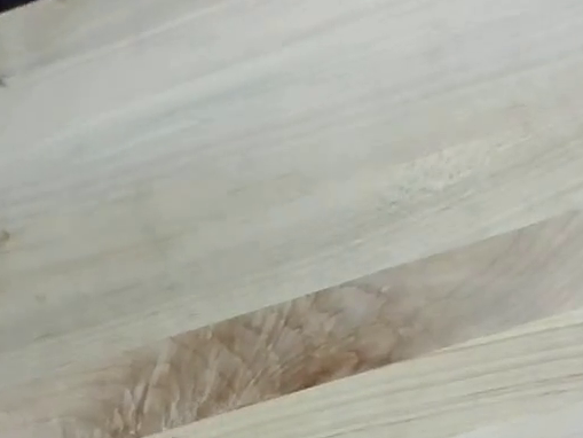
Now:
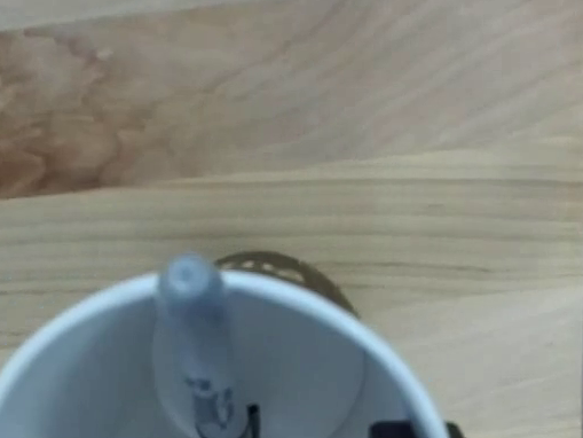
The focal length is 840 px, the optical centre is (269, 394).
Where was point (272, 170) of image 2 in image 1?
[493, 333]
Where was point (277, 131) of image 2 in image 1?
[493, 311]
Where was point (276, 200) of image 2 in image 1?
[498, 350]
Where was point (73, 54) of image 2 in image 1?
[367, 292]
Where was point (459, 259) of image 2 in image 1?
out of view
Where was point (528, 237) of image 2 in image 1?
out of view
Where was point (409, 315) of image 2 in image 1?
out of view
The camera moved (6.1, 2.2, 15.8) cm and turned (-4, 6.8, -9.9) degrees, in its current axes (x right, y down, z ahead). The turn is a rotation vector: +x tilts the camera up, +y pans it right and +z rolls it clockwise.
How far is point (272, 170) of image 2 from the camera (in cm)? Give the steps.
In image 1: (493, 333)
Lens distortion: small
Without the rotation = (493, 333) rotated by (4, -6.8, 9.9) degrees = (402, 306)
Disparity in y = 306 - 170 = 136 px
Pixels from centre = 306 - 394 = -88 px
Depth = (focal length * move down - pixels from centre * move ahead) / disparity = (840 * 2.2 - (-88) * 15.8) / 136 = (1848 - (-1390.4)) / 136 = 3238.4 / 136 = 23.8 cm
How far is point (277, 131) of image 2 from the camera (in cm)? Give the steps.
In image 1: (493, 311)
Lens distortion: small
Without the rotation = (493, 311) rotated by (4, -6.8, 9.9) degrees = (406, 285)
Disparity in y = 285 - 131 = 154 px
Pixels from centre = 285 - 394 = -109 px
Depth = (focal length * move down - pixels from centre * move ahead) / disparity = (840 * 2.2 - (-109) * 15.8) / 154 = (1848 - (-1722.2)) / 154 = 3570.2 / 154 = 23.2 cm
